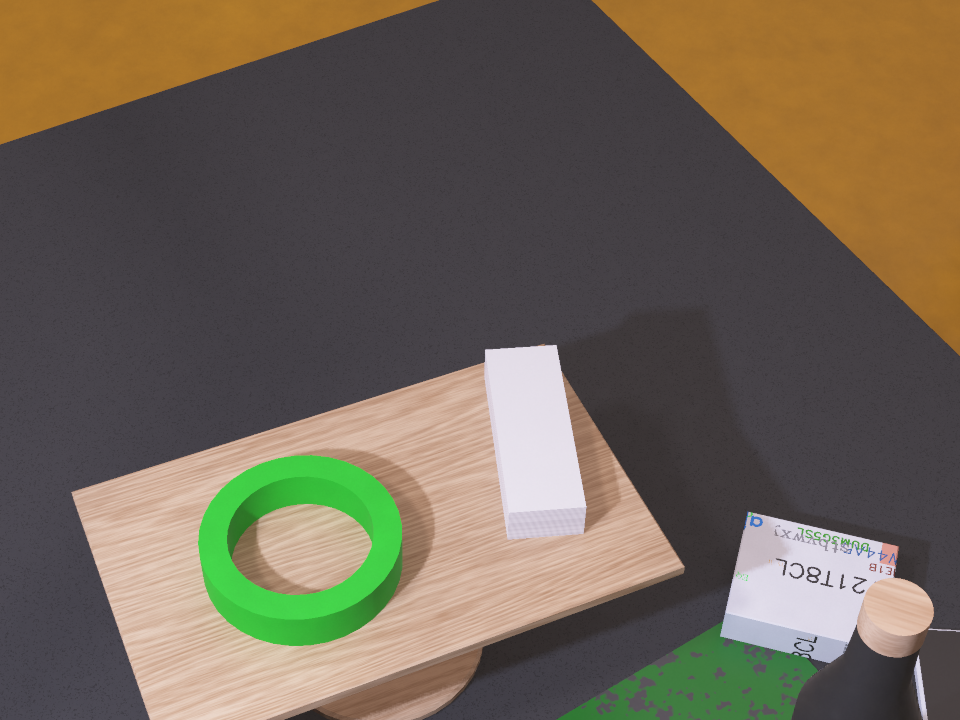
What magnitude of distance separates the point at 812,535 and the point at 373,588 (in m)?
0.30

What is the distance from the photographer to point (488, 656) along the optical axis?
98.0 cm

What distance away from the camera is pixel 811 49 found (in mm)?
2914

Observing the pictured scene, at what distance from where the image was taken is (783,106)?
2.81 m

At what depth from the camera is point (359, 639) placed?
0.86 metres

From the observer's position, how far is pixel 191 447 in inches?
42.59

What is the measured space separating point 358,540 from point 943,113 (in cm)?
213.7

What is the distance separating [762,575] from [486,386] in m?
0.20

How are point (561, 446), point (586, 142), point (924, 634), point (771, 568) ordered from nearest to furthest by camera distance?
point (924, 634) < point (561, 446) < point (771, 568) < point (586, 142)

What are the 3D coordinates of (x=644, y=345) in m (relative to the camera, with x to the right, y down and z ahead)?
(0.112, -0.010, 1.149)

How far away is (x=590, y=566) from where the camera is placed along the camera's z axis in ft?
2.93

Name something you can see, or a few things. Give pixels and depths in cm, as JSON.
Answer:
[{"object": "box", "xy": [801, 586], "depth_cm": 98.4}]

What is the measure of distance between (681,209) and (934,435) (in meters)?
0.26

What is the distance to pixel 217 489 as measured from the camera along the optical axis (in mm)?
924

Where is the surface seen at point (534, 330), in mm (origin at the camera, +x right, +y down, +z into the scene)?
(37, -20, 1156)

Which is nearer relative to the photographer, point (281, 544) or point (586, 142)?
point (281, 544)

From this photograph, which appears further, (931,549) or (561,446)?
(931,549)

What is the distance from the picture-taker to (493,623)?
2.849 ft
